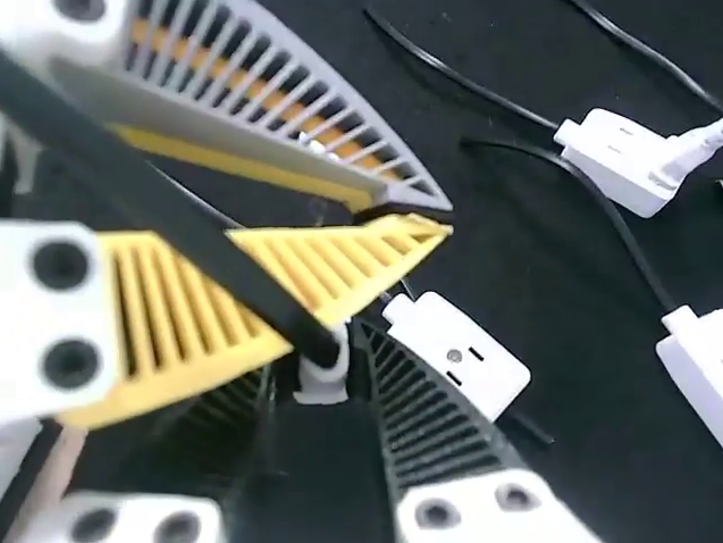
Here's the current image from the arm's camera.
> Can you tell how far pixel (540, 472) is from the camera? Give it in centimeters. Round it. Leave out the unit.
20
> Range to pixel (373, 208)? Give it in centimeters. Round it. Leave out the unit.
10
> Depth-wise, pixel (202, 385) or pixel (303, 226): which comes first?
pixel (202, 385)
> Please tell me whether pixel (120, 512) or pixel (664, 490) is farther from the camera.
pixel (664, 490)
> how far away is pixel (218, 370) from the camera in this shot
Give it in centimeters. Round it. Leave out the unit.
7
> How far would I have to move to get from pixel (373, 208) to pixel (120, 512) in a straight line? Give it in centimeters. Round it. Leave out the unit.
6
